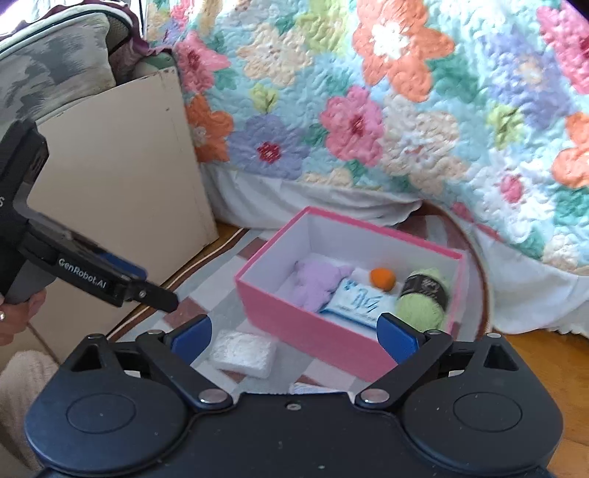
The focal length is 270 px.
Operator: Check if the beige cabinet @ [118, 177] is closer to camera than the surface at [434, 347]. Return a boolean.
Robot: False
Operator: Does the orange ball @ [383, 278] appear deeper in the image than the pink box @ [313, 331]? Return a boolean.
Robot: True
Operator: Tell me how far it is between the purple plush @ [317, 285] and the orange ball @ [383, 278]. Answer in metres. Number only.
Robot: 0.11
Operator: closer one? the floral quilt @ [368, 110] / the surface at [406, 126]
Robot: surface at [406, 126]
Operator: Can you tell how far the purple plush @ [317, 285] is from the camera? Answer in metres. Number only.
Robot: 0.44
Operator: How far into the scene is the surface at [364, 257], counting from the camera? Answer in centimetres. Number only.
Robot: 48
